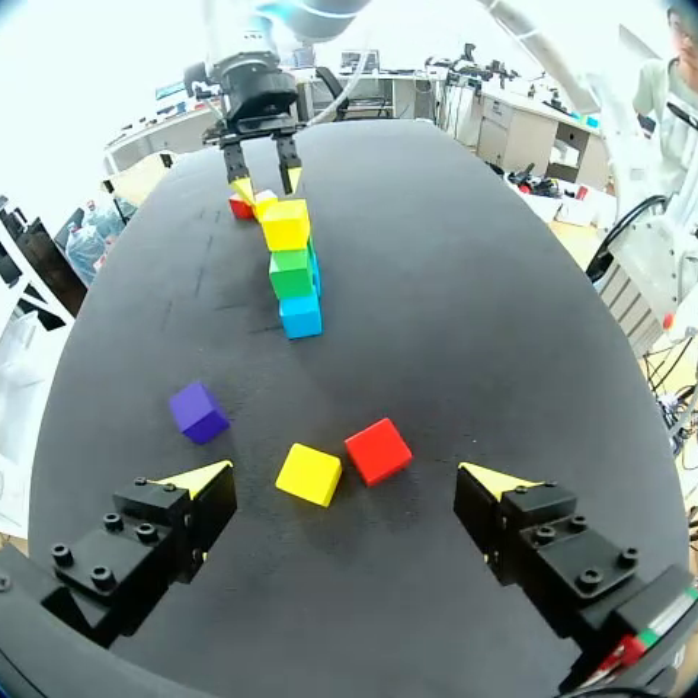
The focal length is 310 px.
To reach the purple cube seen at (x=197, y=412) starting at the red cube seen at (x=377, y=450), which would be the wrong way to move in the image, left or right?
Right.

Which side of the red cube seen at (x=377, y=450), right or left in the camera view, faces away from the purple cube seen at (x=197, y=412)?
Right.

